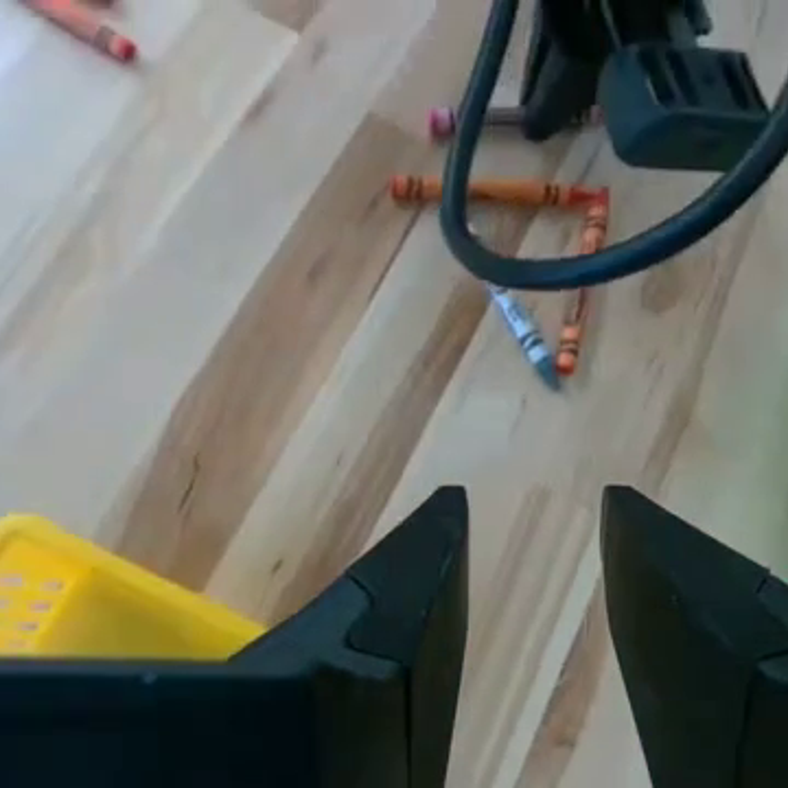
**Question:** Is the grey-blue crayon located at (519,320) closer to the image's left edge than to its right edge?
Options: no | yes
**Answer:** no

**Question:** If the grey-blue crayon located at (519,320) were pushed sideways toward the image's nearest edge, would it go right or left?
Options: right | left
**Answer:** right

